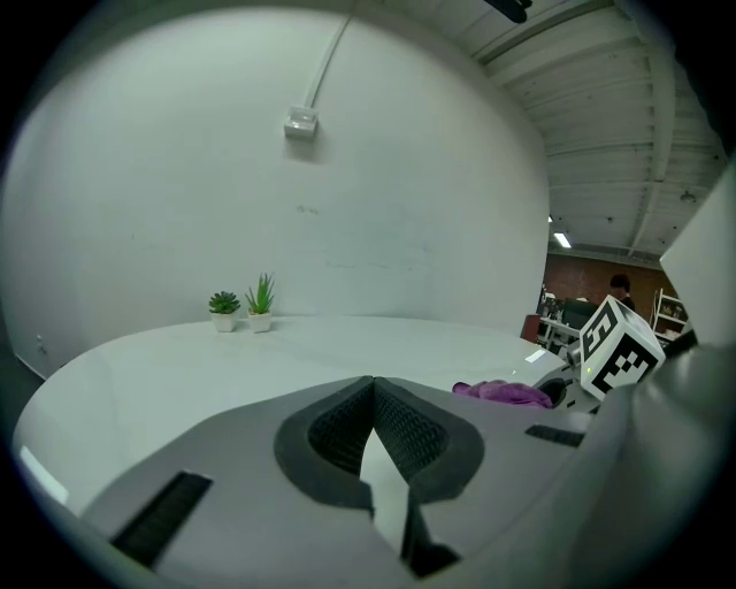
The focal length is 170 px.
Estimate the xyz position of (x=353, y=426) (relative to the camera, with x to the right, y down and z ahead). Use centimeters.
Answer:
(-1.0, 7.3, 7.9)

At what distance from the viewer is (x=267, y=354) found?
0.29m

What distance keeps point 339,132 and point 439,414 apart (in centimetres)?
68.0

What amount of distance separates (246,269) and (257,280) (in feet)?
0.14

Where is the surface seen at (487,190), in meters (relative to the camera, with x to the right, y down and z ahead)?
(0.586, -0.513, 0.710)

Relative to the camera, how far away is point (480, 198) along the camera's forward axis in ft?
2.30

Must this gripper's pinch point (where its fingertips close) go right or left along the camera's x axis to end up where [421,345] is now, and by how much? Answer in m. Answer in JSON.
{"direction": "right", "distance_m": 0.121}

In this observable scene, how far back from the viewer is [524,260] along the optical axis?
0.98 meters

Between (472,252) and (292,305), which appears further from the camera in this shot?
(472,252)

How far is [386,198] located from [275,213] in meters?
0.35

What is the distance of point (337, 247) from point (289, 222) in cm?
16.0

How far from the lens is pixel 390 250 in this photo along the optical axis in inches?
22.94

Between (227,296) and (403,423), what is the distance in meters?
0.44

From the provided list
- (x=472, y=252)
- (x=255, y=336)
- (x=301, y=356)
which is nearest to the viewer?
(x=301, y=356)

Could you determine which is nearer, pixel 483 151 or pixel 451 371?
pixel 451 371

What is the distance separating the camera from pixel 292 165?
1.352 feet

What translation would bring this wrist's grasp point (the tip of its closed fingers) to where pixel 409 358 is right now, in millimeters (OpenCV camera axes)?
(77, 93, 251)

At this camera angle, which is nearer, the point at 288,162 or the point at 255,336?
the point at 255,336

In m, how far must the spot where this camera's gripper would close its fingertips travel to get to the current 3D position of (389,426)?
0.04

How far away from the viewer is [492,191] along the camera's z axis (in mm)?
728

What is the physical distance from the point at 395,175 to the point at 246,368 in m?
0.67

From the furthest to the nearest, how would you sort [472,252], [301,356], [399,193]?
[472,252]
[399,193]
[301,356]

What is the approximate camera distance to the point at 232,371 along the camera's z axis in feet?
0.74

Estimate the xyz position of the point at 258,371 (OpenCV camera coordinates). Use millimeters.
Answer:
(-187, 132, 243)

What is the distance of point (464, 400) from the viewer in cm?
7.4

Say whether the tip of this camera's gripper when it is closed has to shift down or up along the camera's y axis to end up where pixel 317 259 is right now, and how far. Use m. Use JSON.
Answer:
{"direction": "up", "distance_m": 0.149}

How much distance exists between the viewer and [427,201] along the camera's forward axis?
23.52 inches
